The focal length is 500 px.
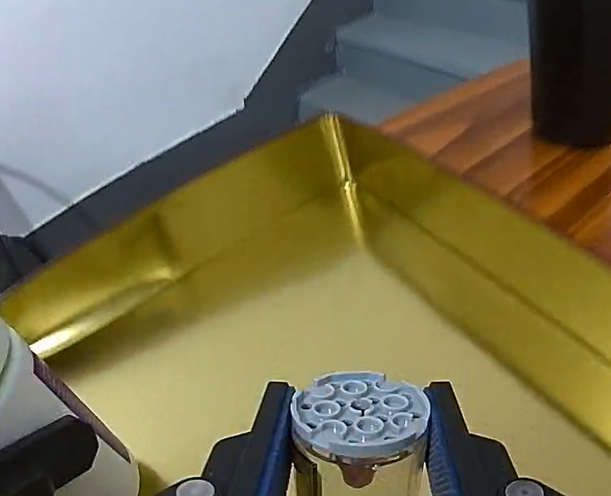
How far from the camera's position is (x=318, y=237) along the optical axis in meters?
0.281

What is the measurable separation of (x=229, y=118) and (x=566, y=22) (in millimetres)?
1584

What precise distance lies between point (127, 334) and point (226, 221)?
0.085 meters

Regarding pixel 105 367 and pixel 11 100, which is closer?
pixel 105 367

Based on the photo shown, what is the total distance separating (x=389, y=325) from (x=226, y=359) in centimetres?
7.8

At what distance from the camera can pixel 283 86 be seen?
1.792 metres

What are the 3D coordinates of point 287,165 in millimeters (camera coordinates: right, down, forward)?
(-11, -47, 286)

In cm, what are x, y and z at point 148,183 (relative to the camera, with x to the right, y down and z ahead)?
(-54.5, -22.3, 167.6)

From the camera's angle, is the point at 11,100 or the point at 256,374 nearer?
the point at 256,374

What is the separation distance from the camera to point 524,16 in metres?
1.275

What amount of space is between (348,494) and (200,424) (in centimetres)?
12.6

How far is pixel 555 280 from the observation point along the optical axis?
0.590 ft

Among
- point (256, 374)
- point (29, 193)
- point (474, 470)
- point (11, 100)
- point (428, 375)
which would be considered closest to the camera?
point (474, 470)

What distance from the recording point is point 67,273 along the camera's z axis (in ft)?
0.820

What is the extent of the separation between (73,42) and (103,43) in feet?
0.321

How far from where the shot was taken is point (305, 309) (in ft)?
0.800

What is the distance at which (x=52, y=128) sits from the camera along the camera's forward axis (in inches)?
55.38

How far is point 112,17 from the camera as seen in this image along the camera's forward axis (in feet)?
4.431

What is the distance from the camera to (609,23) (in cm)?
23.4

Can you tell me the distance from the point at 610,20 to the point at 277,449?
11.33 inches

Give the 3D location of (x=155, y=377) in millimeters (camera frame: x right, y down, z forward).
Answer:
(-74, 63, 234)

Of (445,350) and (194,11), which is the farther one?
(194,11)

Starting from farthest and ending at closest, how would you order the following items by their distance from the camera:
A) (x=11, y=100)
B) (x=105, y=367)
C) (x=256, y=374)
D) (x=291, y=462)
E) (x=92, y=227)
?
(x=92, y=227) → (x=11, y=100) → (x=105, y=367) → (x=256, y=374) → (x=291, y=462)
